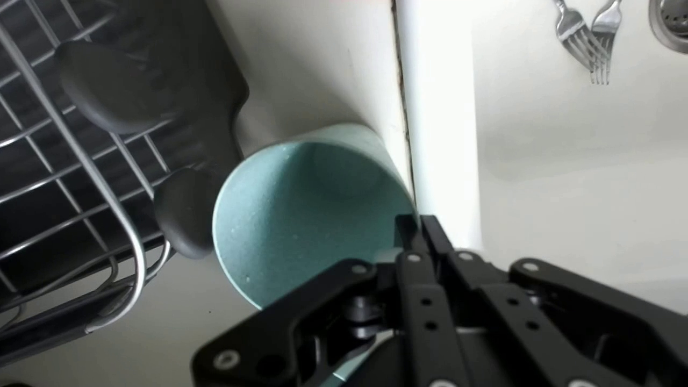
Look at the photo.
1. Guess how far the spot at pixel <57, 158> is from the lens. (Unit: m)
Roughly 0.260 metres
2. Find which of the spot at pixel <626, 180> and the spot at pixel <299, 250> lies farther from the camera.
The spot at pixel <626, 180>
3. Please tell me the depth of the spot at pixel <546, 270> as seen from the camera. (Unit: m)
Roughly 0.119 metres
